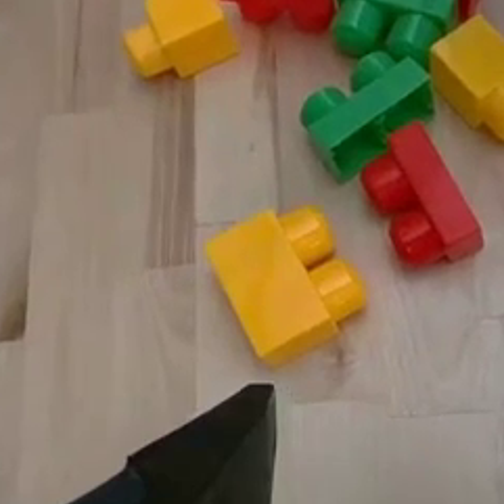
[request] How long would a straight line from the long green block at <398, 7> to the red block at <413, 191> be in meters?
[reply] 0.101 meters
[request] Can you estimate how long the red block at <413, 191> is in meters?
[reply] 0.064 meters
